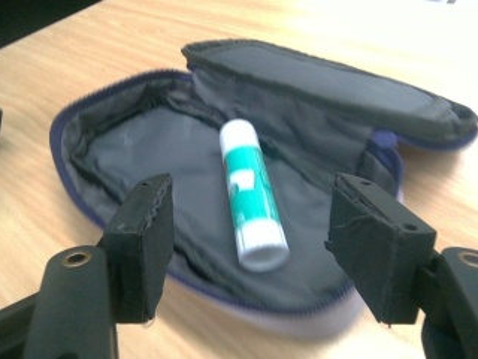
the depth at the glue stick? No need to be exact. Answer in a sentence.

It's about 174 millimeters away.

I'm wondering whether the glue stick is less wide than 56 millimeters. Yes or no?

Yes.

